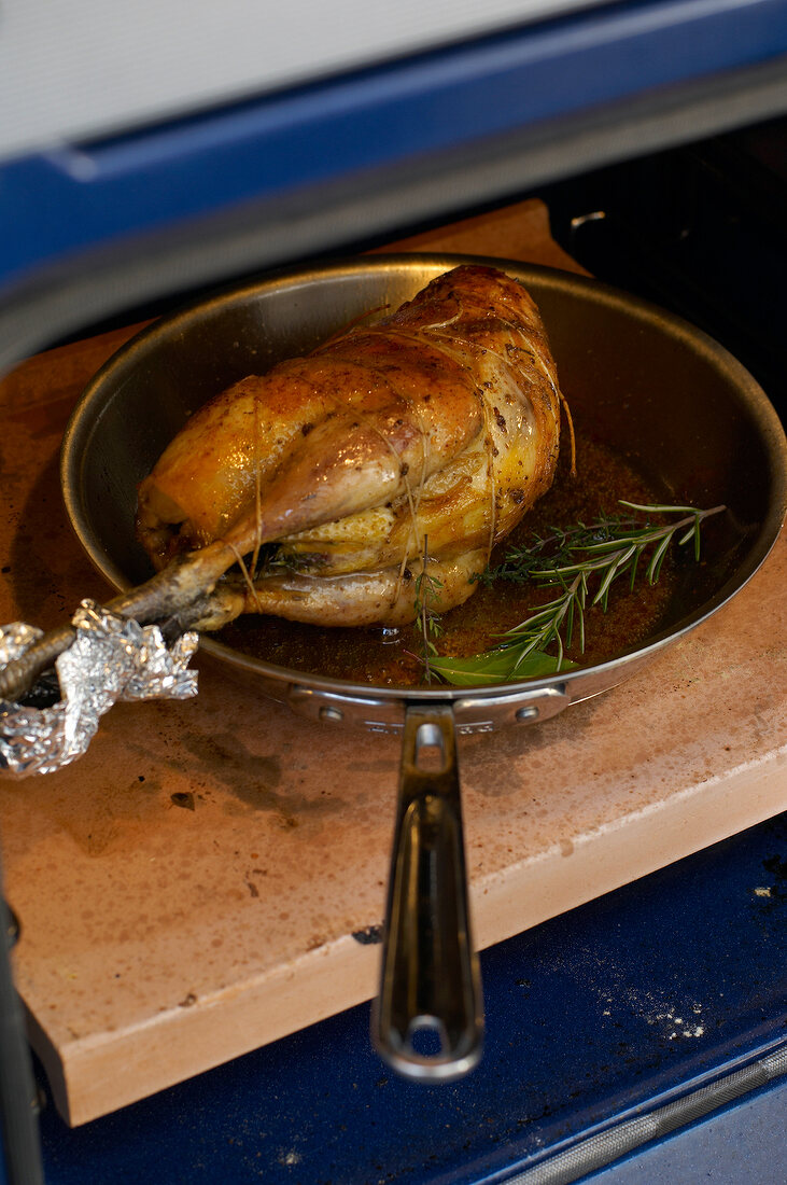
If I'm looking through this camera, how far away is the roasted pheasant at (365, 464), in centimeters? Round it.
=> 65 cm
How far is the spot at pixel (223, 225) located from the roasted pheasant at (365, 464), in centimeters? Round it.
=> 22 cm
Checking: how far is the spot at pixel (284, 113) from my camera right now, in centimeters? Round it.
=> 44 cm
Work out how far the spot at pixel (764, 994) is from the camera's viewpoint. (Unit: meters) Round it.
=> 0.68 m
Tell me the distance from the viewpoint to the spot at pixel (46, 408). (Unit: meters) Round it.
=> 0.82 m
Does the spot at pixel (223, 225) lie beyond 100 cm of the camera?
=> Nope
